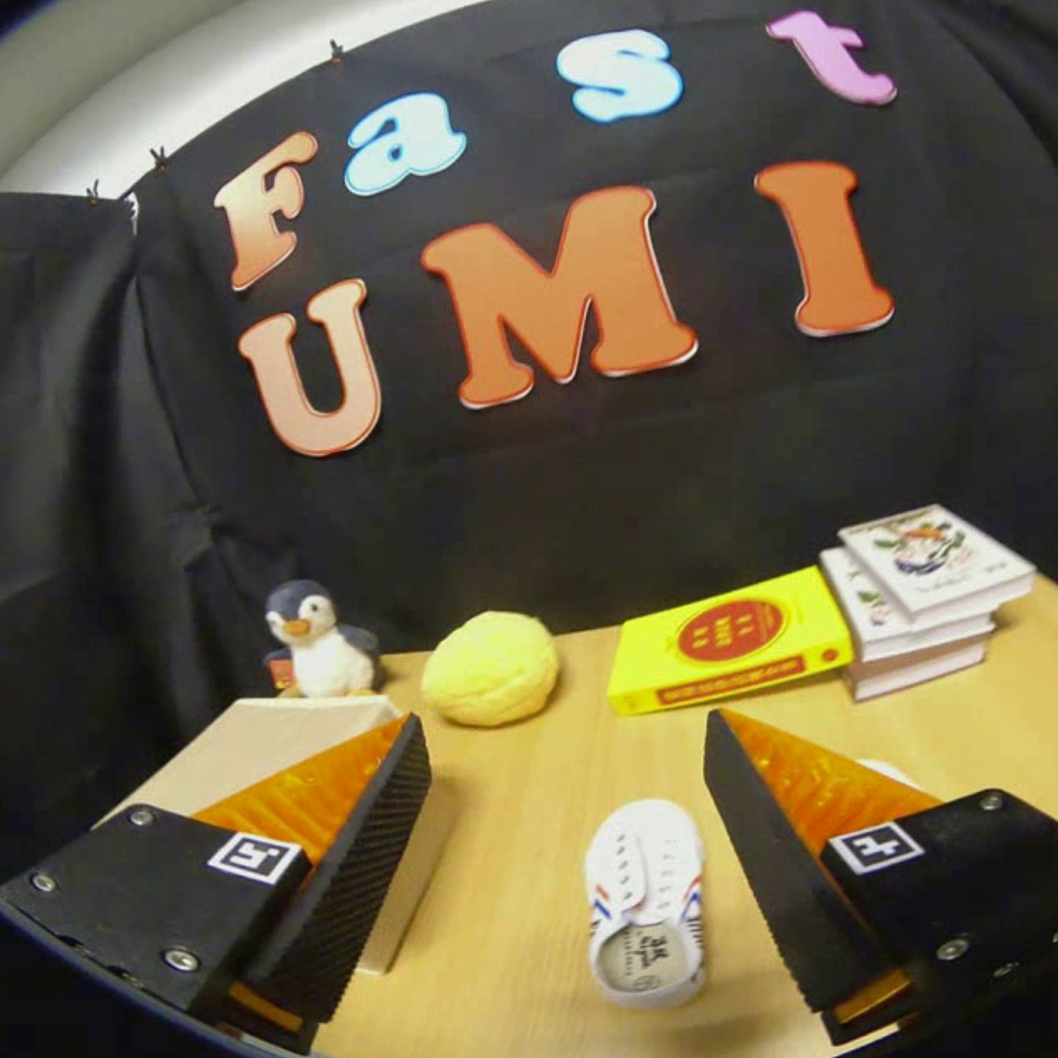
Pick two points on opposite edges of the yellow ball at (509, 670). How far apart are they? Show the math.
Real size ≈ 15.1 cm
Opposite edges: (427, 660), (557, 677)
Size in pixels = sqrt((557 - 427)^2 + (677 - 660)^2) = 131 px
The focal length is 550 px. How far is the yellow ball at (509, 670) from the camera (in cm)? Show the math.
Depth = focal length * real size / size in pixels = 550 * 15.1 / 131 = 63.4 cm
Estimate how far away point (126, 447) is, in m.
0.895
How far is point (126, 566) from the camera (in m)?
0.852
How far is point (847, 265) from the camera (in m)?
0.674
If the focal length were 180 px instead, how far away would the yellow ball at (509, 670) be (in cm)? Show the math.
Depth = focal length * real size / size in pixels = 180 * 15.1 / 131 = 20.7 cm
